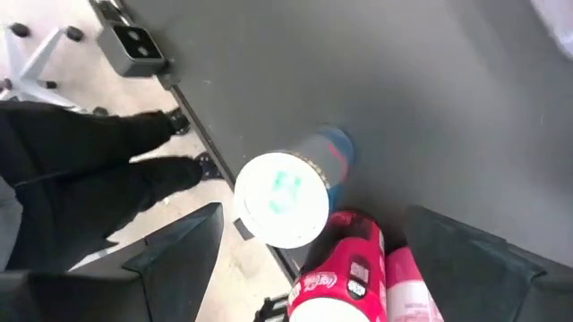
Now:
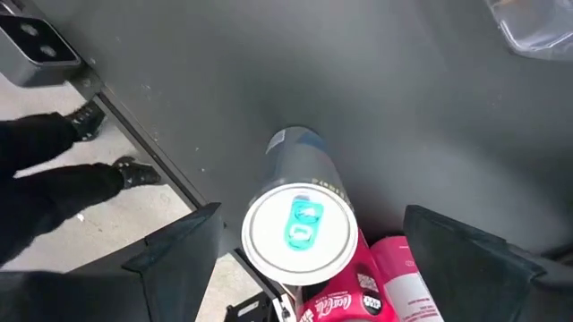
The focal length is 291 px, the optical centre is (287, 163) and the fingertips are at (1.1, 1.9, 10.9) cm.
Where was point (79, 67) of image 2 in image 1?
[163, 64]
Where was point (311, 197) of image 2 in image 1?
[293, 168]
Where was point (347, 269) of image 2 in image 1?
[343, 256]
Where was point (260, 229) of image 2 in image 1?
[250, 190]
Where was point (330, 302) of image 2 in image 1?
[317, 279]
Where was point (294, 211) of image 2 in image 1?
[278, 178]
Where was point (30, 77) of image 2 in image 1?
[128, 69]
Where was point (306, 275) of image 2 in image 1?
[286, 238]
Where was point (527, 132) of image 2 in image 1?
out of view
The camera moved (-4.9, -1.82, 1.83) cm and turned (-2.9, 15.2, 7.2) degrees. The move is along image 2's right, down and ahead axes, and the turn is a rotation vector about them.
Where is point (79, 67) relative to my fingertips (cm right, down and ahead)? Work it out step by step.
Match in image 1: (163, 64)
Lens distortion: small
Corrected for the turn = (163, 64) rotated by (2.9, -15.2, -7.2) degrees = (38, 53)
Disparity in x = 38 − 79 = -41 px
Pixels from centre = 38 − 287 = -249 px
Depth = (focal length × move right − pixels from centre × move ahead) ÷ disparity = (291 × (-4.9) − (-249) × 1.83) ÷ (-41) = (-1425.9 − (-455.67)) ÷ (-41) = -970.23 ÷ (-41) = 23.7 cm
Right of the camera ≈ -17.1 cm
Down from the camera ≈ -7.9 cm
From the fingertips = (right, down, depth) − fingertips = (-17.1, -7.9, 23.7) − (1.1, 1.9, 10.9) = (-18.2, -9.8, 12.8) cm
Would the fingertips close on that exact spot? no
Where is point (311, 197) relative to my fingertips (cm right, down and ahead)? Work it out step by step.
Match in image 1: (293, 168)
Lens distortion: small
Corrected for the turn = (293, 168) rotated by (2.9, -15.2, -7.2) degrees = (214, 157)
Disparity in x = 214 − 311 = -97 px
Pixels from centre = 214 − 287 = -73 px
Depth = (focal length × move right − pixels from centre × move ahead) ÷ disparity = (291 × (-4.9) − (-73) × 1.83) ÷ (-97) = (-1425.9 − (-133.59)) ÷ (-97) = -1292.31 ÷ (-97) = 13.3 cm
Right of the camera = (x − centre x) × depth ÷ focal length = (311 − 287) × 13.3 ÷ 291 = 1.1 cm
Down from the camera = (y − centre y) × depth ÷ focal length = (197 − 163) × 13.3 ÷ 291 = 1.6 cm
From the fingertips = (right, down, depth) − fingertips = (1.1, 1.6, 13.3) − (1.1, 1.9, 10.9) = (0.0, -0.3, 2.4) cm
Would the fingertips close on that exact spot? no
